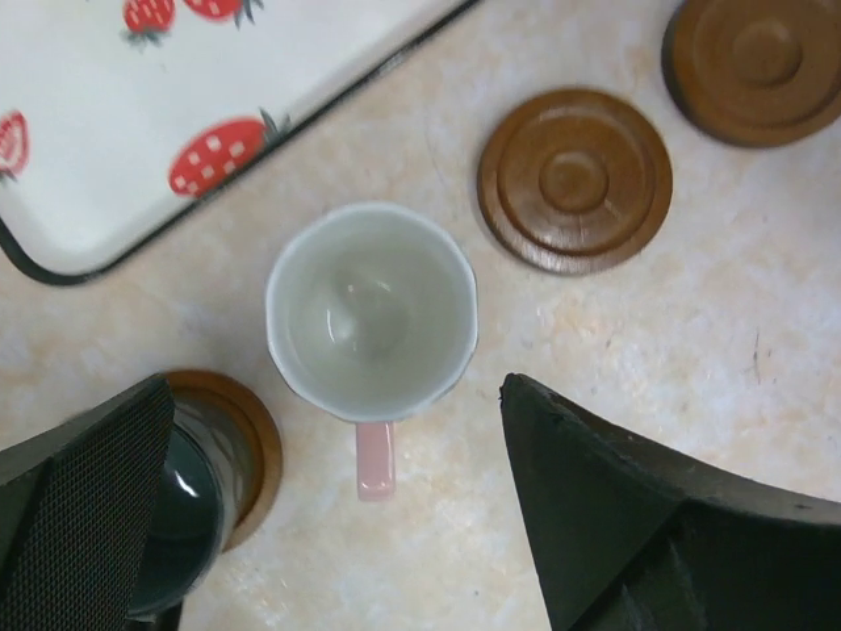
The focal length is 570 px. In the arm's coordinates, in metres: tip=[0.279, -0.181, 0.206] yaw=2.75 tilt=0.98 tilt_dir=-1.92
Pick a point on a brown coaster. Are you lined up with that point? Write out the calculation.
Brown coaster: at (576, 164)
Going straight down, the gripper lands at: (347, 385)
Offset right in the image ≈ 0.130 m
Offset up in the image ≈ 0.128 m
Image right, in the arm's axes = (cos(yaw), sin(yaw)) = (cos(2.75), sin(2.75)) = (-0.924, 0.382)
Image up, in the arm's axes = (-sin(yaw), cos(yaw)) = (-0.382, -0.924)
Move = offset right · image right + offset up · image up = 0.130 · (-0.924, 0.382) + 0.128 · (-0.382, -0.924) = (-0.169, -0.069) m
New position = tip + move = (0.279, -0.181) + (-0.169, -0.069) = (0.110, -0.250) m
Distance to move = √((-0.169)² + (-0.069)²) = 0.183 m
Lined up (within 0.02 m)? 0.183 ≥ 0.02, so no
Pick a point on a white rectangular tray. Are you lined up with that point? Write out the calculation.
White rectangular tray: at (92, 105)
Going straight down, the gripper lands at: (347, 385)
Offset right in the image ≈ -0.161 m
Offset up in the image ≈ 0.168 m
Image right, in the arm's axes = (cos(yaw), sin(yaw)) = (cos(2.75), sin(2.75)) = (-0.924, 0.382)
Image up, in the arm's axes = (-sin(yaw), cos(yaw)) = (-0.382, -0.924)
Move = offset right · image right + offset up · image up = -0.161 · (-0.924, 0.382) + 0.168 · (-0.382, -0.924) = (0.085, -0.217) m
New position = tip + move = (0.279, -0.181) + (0.085, -0.217) = (0.364, -0.398) m
Distance to move = √(0.085² + (-0.217)²) = 0.233 m
Lined up (within 0.02 m)? 0.233 ≥ 0.02, so no
